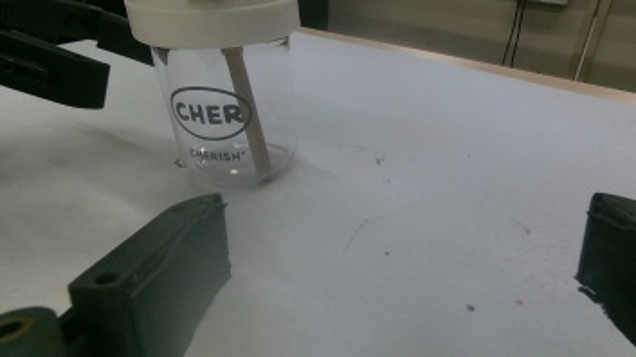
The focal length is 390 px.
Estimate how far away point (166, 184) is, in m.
0.236
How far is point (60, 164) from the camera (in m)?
0.253
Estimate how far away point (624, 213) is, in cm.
7.4
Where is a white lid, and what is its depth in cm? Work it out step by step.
Pixel: (199, 8)
Opposite edges: (127, 8), (296, 8)
Size in pixels = 296 - 127 = 169 px
True size: about 8.0 cm
Distance = focal length * true size / size in pixels = 390 * 8.0 / 169 = 18.5 cm
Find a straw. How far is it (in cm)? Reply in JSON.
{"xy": [235, 62], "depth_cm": 19.3}
